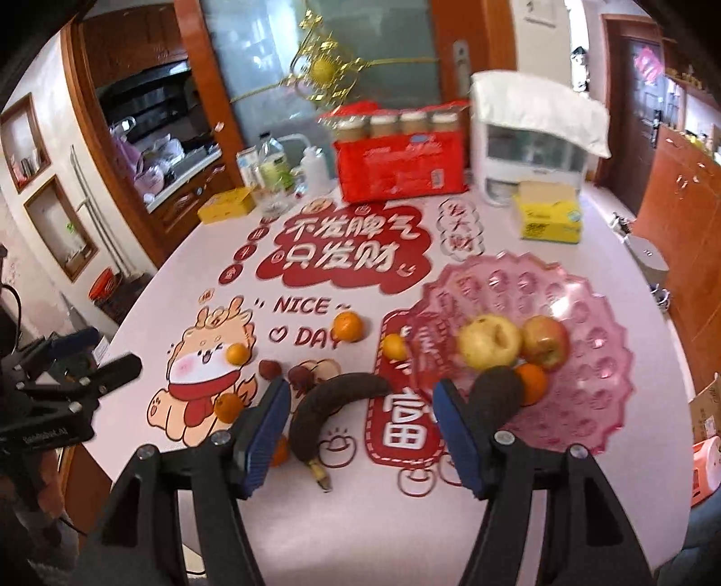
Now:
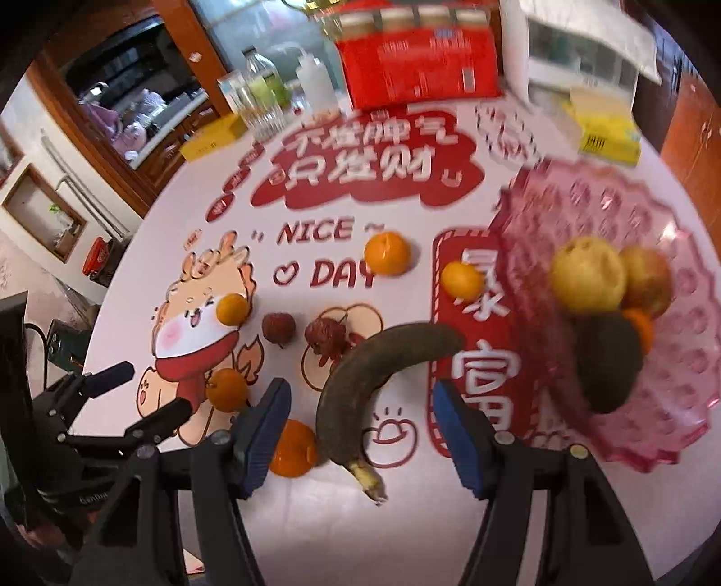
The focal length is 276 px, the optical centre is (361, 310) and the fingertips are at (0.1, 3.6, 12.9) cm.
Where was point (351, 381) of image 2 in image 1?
[314, 405]
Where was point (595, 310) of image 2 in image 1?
[488, 366]
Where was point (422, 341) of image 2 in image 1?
[365, 384]
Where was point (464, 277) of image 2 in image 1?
[398, 345]
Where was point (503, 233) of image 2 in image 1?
[421, 314]
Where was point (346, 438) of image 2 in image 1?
[308, 443]
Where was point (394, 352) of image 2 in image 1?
[346, 389]
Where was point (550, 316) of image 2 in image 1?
[457, 371]
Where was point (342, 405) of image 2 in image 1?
[307, 421]
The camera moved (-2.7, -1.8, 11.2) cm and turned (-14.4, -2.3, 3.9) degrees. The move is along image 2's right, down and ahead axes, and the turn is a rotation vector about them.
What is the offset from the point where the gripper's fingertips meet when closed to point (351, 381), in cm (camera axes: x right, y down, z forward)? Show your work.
Match in image 1: (314, 405)
Lens distortion: too large to triangulate
Depth by eye ≈ 18.9 cm
Right of the camera = (x - centre x) · depth / focal length = (351 - 361) · 18.9 / 276 = -0.7 cm
Down from the camera = (y - centre y) · depth / focal length = (381 - 310) · 18.9 / 276 = 4.9 cm
From the fingertips = (right, down, depth) - fingertips = (-0.7, 4.9, 18.9) - (0.1, 3.6, 12.9) = (-0.8, 1.3, 6.0) cm
If I closed now, would that point be between the fingertips? no
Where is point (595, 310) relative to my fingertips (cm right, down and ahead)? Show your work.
Match in image 1: (488, 366)
Lens distortion: too large to triangulate
Depth by eye ≈ 14.2 cm
Right of the camera ≈ 16.4 cm
Down from the camera ≈ 0.0 cm
From the fingertips = (right, down, depth) - fingertips = (16.4, 0.0, 14.2) - (0.1, 3.6, 12.9) = (16.3, -3.6, 1.3) cm
If I closed now, would that point be between the fingertips? no
